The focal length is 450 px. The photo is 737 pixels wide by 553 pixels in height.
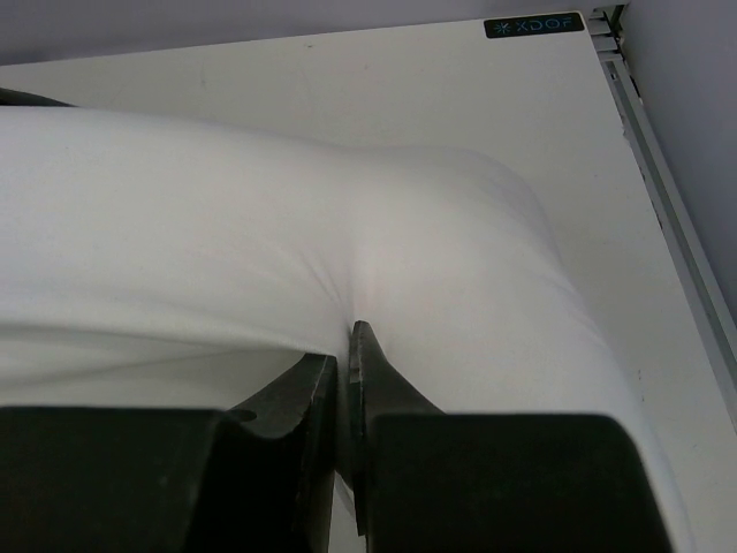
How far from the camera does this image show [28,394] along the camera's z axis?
0.18 metres

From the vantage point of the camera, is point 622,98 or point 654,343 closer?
point 654,343

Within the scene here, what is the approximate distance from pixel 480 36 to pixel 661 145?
23.3 cm

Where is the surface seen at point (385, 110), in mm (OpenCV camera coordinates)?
(17, -186, 482)

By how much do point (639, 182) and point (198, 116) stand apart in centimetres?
46.1

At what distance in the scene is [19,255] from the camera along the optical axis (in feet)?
0.61

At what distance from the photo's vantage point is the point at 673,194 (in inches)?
16.09

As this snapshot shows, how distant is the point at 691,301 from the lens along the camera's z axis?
0.36 m

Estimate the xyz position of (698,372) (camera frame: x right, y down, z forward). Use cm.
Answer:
(24.7, 6.7, 33.4)

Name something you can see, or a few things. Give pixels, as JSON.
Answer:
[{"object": "white fabric", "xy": [289, 242]}]

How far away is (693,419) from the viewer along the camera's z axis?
0.32m

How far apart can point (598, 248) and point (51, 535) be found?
42.0 cm

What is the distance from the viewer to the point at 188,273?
0.626 feet

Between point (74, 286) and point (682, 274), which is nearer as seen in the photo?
point (74, 286)

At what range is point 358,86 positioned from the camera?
0.50 m

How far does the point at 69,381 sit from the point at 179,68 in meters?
0.49

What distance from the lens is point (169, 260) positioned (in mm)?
193

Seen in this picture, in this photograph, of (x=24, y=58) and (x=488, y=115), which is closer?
(x=488, y=115)
